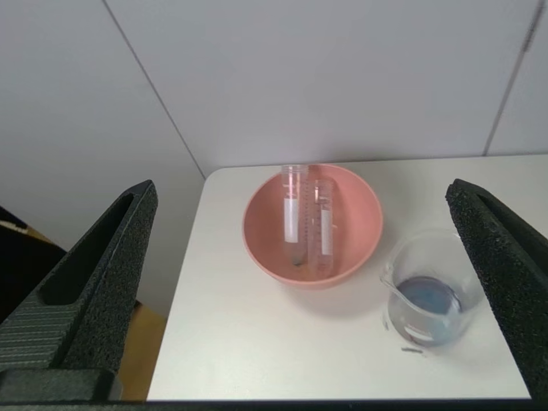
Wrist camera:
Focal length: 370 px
Operator: Estimate how far from the lens the bowl @ column 267, row 269 is.
1: 0.397m
2: 0.256m
Robot: 1
Operator: Assess if the point at column 170, row 200 is at a larger distance from the camera than the point at column 428, row 368.
1: No
2: Yes
Robot: 2
Operator: Which is the more faraway one, the point at column 181, row 16 or the point at column 28, row 145?
1: the point at column 181, row 16
2: the point at column 28, row 145
Robot: 2
